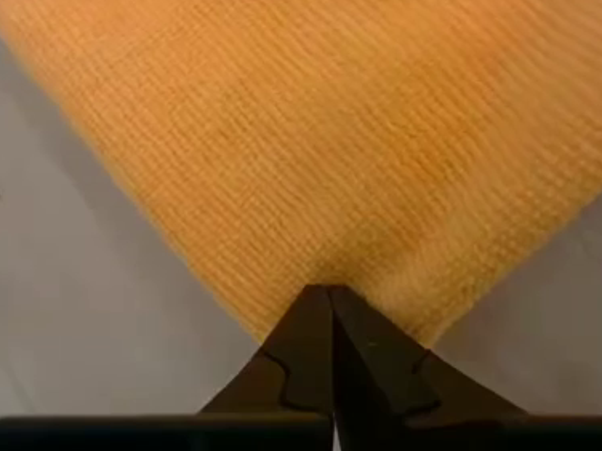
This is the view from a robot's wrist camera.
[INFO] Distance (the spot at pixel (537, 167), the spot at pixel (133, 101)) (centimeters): 8.7
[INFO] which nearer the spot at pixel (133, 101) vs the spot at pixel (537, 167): spot at pixel (537, 167)
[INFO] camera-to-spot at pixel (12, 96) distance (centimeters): 13.4
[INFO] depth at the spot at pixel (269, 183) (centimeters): 11.2
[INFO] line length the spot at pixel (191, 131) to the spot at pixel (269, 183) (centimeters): 2.2
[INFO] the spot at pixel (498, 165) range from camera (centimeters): 9.8
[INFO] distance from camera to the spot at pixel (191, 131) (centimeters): 11.6
